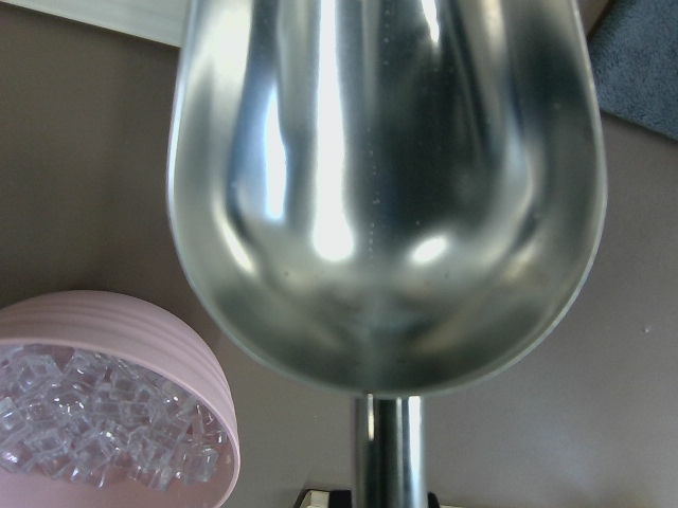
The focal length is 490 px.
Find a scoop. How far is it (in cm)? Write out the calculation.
Pixel: (388, 192)
Endpoints: (178, 254), (595, 254)
Apparent size = 595 - 178 = 417 px
Real size ≈ 13.6 cm
Distance from the camera = focal length · real size / apparent size = 490 · 13.6 / 417 = 16.0 cm
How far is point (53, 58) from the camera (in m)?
0.27
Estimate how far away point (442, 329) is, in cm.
14.5
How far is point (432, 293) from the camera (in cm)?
14.9
